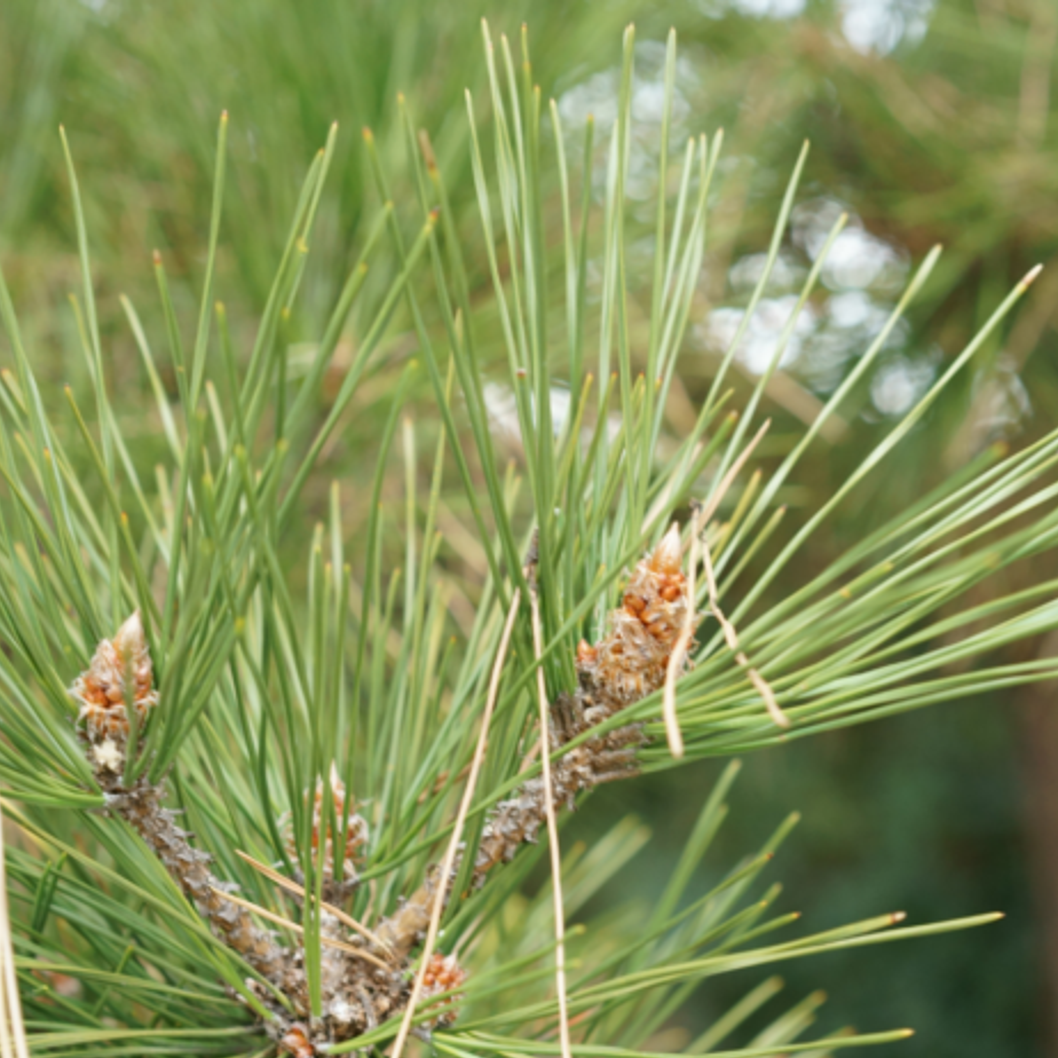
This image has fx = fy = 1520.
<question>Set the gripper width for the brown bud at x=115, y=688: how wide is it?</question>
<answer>11 mm</answer>
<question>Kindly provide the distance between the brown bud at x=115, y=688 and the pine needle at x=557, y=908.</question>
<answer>67 mm</answer>
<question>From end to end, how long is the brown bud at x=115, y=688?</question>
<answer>21 mm</answer>
